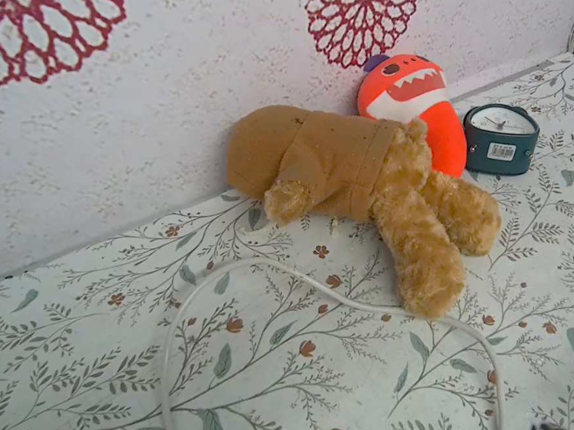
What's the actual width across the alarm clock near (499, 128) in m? 0.081 meters
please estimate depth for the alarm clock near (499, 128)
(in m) 0.535 meters
